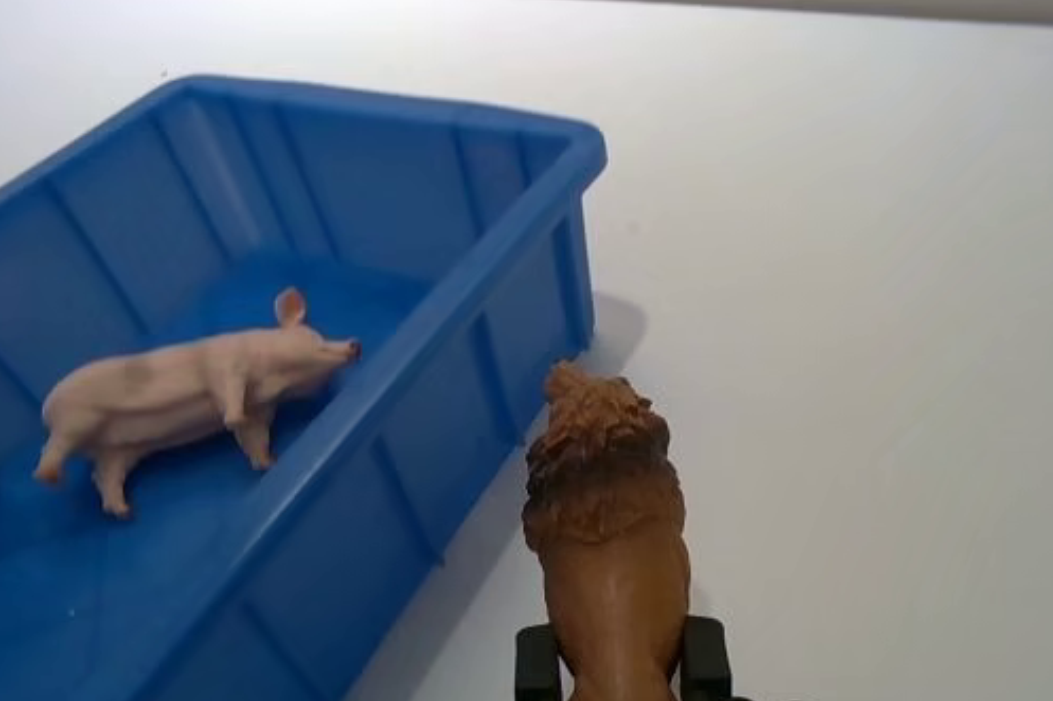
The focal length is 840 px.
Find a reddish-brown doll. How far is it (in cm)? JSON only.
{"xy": [604, 543], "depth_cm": 16.4}
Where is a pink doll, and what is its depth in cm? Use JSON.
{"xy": [187, 388], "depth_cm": 25.3}
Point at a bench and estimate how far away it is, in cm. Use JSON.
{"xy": [939, 312], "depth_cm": 28.7}
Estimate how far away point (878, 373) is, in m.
0.27
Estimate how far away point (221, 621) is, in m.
0.15
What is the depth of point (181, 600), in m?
0.15
